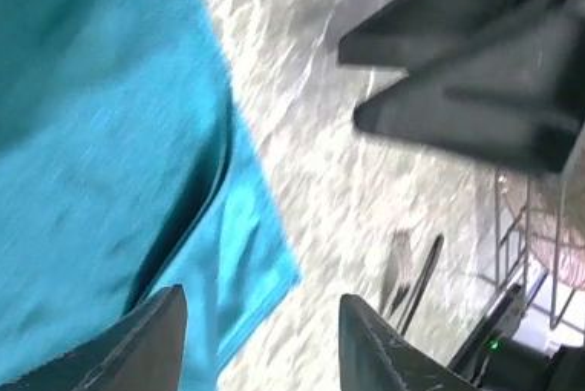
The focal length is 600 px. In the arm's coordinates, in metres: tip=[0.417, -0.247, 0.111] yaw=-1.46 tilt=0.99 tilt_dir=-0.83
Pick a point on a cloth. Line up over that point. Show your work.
Cloth: at (26, 157)
Going straight down, the gripper lands at: (54, 221)
Offset right in the image ≈ -0.006 m
Offset up in the image ≈ 0.024 m
Image right, in the arm's axes = (cos(yaw), sin(yaw)) = (cos(-1.46), sin(-1.46)) = (0.111, -0.994)
Image up, in the arm's axes = (-sin(yaw), cos(yaw)) = (0.994, 0.111)
Move = offset right * image right + offset up * image up = -0.006 * (0.111, -0.994) + 0.024 * (0.994, 0.111) = (0.023, 0.009) m
Target = tip + move = (0.417, -0.247) + (0.023, 0.009) = (0.440, -0.238) m
Length of the move = sqrt(0.023^2 + 0.009^2) = 0.025 m
Lined up before moving (within 0.02 m)? 0.025 >= 0.02, so no
